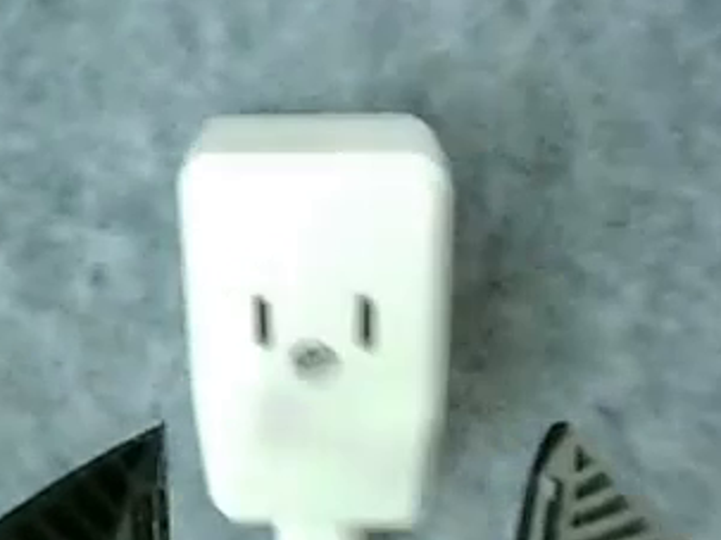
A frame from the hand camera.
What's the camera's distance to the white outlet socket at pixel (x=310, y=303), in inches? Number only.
4.7
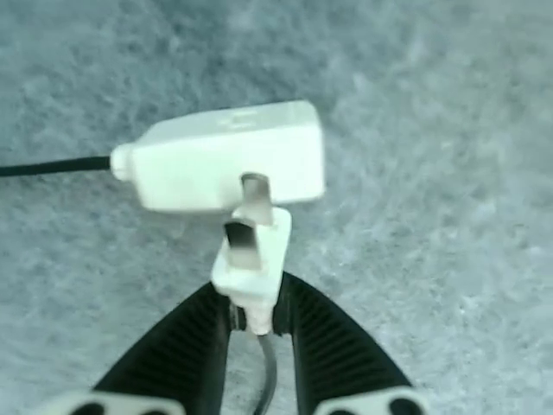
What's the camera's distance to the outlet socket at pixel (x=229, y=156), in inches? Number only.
3.8
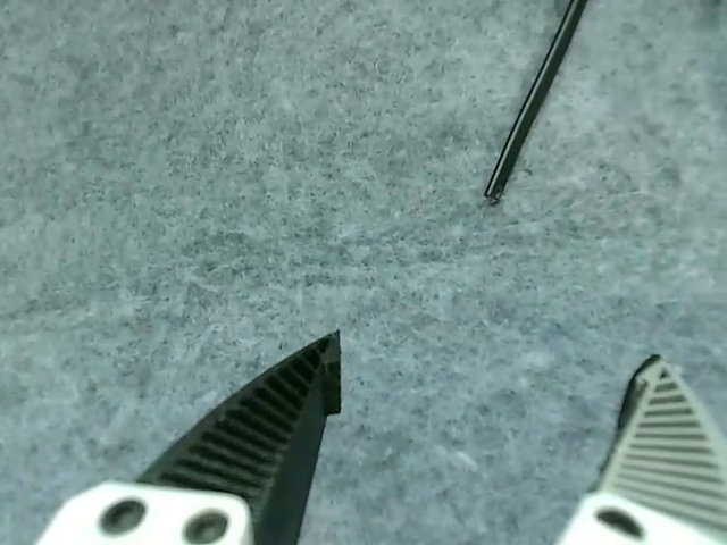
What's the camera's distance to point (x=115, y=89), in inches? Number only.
6.6
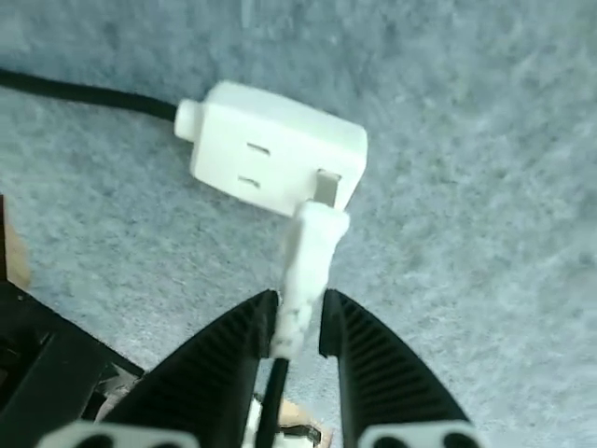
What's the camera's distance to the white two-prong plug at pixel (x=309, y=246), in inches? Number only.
4.6
